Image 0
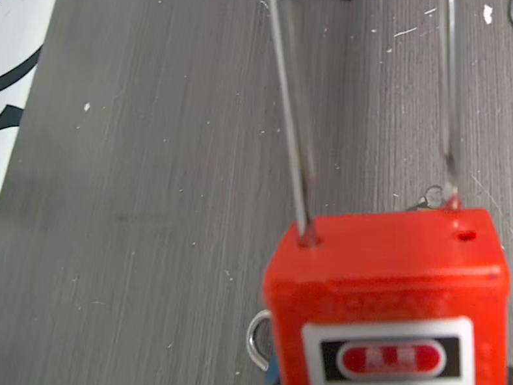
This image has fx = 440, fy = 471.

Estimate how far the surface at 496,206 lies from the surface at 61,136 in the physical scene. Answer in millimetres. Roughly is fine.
429 mm.

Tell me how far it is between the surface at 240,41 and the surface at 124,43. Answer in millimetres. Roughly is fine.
153 mm.

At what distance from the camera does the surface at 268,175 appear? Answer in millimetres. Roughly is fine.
329 mm.

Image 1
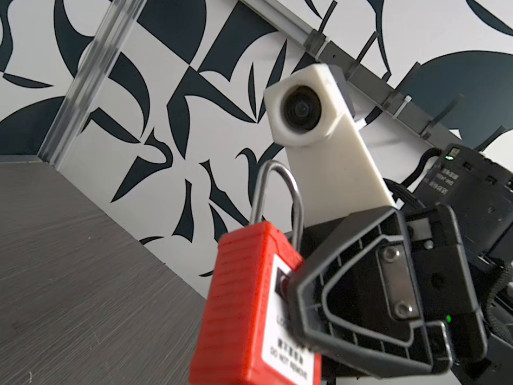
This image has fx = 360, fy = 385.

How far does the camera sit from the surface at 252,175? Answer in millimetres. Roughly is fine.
679 mm.

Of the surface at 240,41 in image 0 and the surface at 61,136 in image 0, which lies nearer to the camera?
The surface at 240,41 in image 0.

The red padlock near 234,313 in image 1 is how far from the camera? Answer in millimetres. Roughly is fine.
93 mm.

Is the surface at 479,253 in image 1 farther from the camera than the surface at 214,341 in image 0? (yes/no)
No.

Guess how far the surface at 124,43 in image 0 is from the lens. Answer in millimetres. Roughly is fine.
481 mm.

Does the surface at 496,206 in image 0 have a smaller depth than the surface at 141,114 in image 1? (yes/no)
Yes.

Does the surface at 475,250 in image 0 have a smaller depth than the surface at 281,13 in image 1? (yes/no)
Yes.

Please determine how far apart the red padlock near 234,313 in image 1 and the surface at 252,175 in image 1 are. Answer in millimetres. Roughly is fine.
589 mm.

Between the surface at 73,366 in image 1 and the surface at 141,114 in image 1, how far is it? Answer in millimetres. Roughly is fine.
464 mm.

